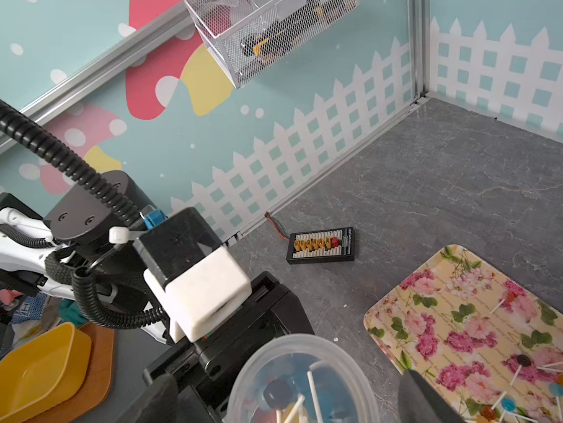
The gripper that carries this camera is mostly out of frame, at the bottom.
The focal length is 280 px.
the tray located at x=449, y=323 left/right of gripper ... Right
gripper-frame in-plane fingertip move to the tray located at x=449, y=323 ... 0.252 m right / 0.218 m down
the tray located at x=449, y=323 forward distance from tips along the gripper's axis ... 0.272 m
